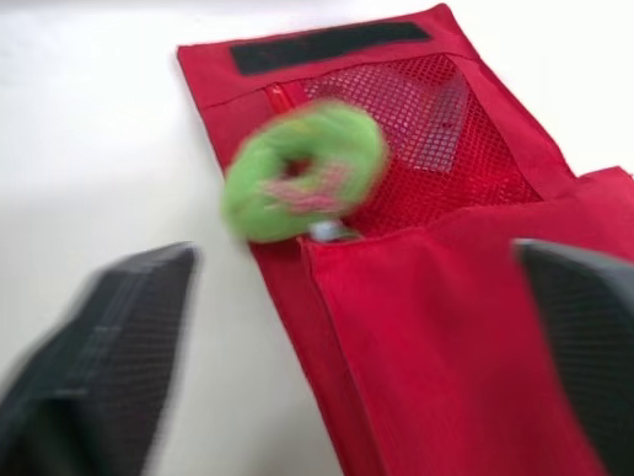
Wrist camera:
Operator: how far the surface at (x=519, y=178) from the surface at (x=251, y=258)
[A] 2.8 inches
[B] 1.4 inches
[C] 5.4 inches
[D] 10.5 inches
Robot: C
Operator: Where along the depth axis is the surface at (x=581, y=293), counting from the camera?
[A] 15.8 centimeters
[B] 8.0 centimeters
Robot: B
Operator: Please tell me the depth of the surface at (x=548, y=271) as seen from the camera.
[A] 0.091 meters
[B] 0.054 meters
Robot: A
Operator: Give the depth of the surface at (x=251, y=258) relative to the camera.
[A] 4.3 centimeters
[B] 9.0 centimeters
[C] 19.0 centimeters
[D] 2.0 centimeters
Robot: C
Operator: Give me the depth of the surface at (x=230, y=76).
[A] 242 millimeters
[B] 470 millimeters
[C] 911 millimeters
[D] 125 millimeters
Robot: A
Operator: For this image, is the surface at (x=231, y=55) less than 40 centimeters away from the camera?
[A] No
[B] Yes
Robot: B
